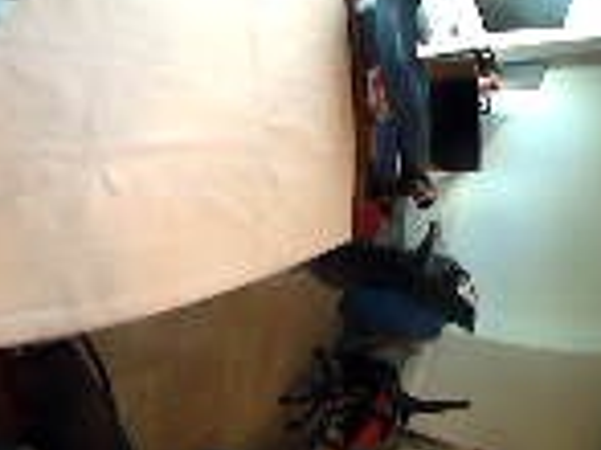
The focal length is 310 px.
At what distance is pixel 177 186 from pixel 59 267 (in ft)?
0.334

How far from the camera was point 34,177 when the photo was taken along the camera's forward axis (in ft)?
0.456

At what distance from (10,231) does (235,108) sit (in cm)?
19.5

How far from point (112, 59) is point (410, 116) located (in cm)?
40.9

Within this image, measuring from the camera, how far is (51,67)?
0.128m

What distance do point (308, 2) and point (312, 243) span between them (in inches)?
10.96

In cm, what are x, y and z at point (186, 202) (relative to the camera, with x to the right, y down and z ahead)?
(-8.5, -1.4, 23.0)

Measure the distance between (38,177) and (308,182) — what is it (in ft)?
0.870

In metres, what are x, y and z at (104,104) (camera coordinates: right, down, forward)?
(-0.121, -0.072, 0.162)

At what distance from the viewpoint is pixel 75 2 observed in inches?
4.96

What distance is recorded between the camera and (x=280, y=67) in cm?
28.6

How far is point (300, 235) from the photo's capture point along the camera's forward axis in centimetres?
35.8

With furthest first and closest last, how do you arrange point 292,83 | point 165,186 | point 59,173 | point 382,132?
point 382,132
point 292,83
point 165,186
point 59,173

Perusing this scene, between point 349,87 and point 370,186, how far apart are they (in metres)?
0.136

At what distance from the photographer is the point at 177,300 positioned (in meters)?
0.241

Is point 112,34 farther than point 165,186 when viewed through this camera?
No

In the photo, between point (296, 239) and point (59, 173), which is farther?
point (296, 239)

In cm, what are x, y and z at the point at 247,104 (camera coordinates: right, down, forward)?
(-4.3, -10.4, 26.0)

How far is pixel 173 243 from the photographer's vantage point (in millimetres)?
230

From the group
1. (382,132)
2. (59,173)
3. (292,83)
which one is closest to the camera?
(59,173)

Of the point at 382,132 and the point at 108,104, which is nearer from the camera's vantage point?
the point at 108,104

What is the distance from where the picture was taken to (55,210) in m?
0.154

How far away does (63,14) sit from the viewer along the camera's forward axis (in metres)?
0.123
